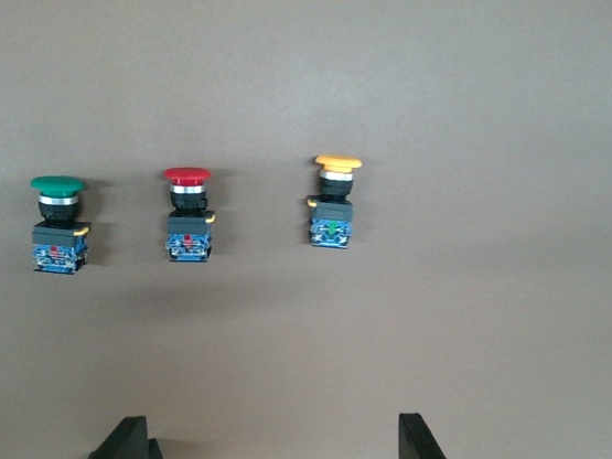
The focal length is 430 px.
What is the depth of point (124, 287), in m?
0.396
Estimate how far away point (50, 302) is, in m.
0.393
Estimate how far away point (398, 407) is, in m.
0.462
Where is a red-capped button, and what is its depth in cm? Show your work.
Position in the image: (180, 175)
Edges: (164, 177), (208, 177)
Size in pixels = 208 − 164 = 44 px
True size ≈ 3.5 cm
Depth = focal length × true size / size in pixels = 430 × 3.5 / 44 = 34.2 cm
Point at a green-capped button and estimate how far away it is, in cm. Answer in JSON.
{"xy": [52, 187], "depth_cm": 33.4}
